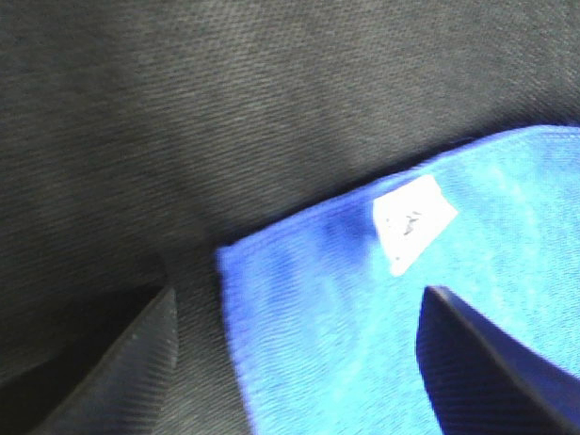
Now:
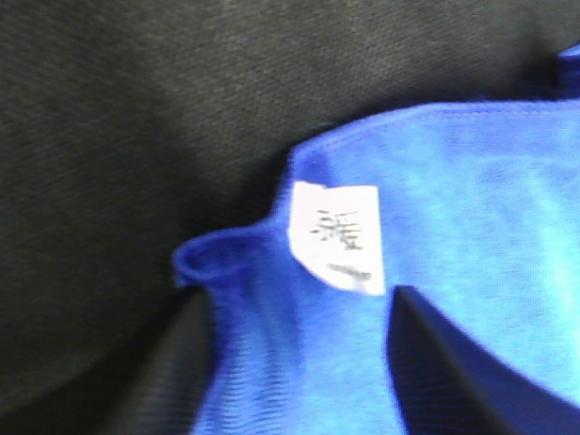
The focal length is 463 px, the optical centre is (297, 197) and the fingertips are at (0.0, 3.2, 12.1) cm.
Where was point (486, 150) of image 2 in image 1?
[574, 166]
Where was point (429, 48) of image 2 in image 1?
[536, 85]
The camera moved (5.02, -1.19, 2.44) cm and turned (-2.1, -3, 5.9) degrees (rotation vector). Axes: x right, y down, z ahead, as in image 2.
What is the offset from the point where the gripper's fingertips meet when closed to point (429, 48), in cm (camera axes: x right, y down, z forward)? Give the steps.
In image 1: (536, 85)
Lens distortion: small
With the camera's turn undone = (536, 85) rotated by (2.1, 3, -5.9) degrees = (556, 37)
Shift in x = 556 - 429 = 127 px
Pixels from centre = 556 - 297 = 259 px
Depth = (focal length * move right - pixels from centre * move ahead) / shift = (463 * 5.02 - 259 * 2.44) / 127 = (2324.26 - 631.96) / 127 = 1692.3 / 127 = 13.3 cm
Right of the camera = (x - centre x) * depth / focal length = (429 - 297) * 13.3 / 463 = 3.8 cm
Down from the camera = (y - centre y) * depth / focal length = (48 - 197) * 13.3 / 463 = -4.3 cm
From the fingertips = (right, down, depth) - fingertips = (3.8, -4.3, 13.3) - (0.0, 3.2, 12.1) = (3.8, -7.5, 1.2) cm
Is that point where the fingertips would close? no
